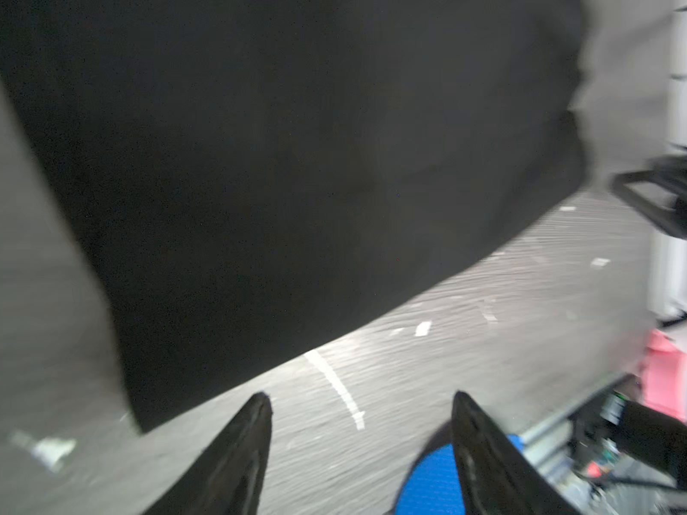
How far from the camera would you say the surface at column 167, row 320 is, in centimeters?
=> 12.9 cm or so.
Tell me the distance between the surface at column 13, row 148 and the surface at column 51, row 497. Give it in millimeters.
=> Around 120 mm.
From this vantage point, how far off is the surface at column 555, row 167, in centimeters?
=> About 27.5 cm from the camera.
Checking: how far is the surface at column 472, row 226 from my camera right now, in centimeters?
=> About 22.0 cm from the camera.
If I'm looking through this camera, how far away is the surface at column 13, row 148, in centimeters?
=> Close to 10.3 cm.
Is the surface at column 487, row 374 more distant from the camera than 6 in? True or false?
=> true
